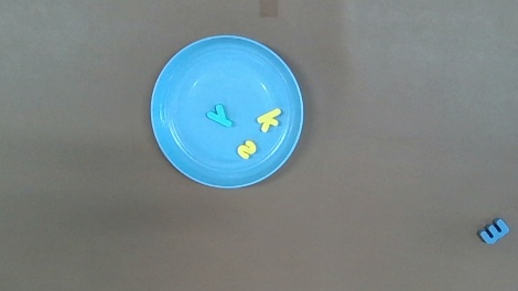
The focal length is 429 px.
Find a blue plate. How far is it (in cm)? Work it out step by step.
Position in the image: (198, 88)
Opposite edges: (150, 111), (303, 111)
Apparent size = 303 − 150 = 153 px
Actual size ≈ 19.8 cm
Distance from the camera = focal length × actual size ÷ apparent size = 429 × 19.8 ÷ 153 = 55.5 cm
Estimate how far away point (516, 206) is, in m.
0.595
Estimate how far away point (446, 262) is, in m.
0.609
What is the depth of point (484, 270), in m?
0.610
